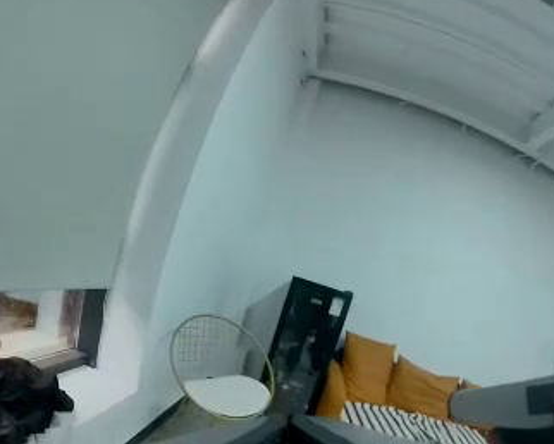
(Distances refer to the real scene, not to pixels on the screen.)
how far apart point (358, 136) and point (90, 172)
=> 1.76 m
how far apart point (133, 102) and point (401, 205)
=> 1.71 m
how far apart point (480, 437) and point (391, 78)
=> 2.65 m
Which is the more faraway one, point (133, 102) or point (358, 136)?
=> point (358, 136)
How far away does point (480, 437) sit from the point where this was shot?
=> 0.98 m
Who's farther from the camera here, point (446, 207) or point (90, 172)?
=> point (446, 207)
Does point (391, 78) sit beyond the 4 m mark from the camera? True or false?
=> false
